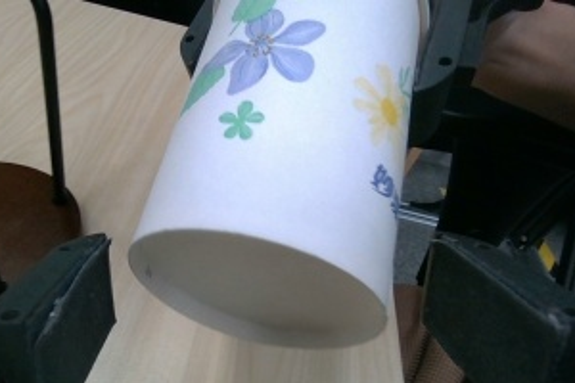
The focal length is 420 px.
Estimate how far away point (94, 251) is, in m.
0.09
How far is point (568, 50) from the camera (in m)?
0.26
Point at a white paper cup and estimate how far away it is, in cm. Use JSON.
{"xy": [263, 247], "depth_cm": 7.5}
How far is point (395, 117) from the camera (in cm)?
9.2
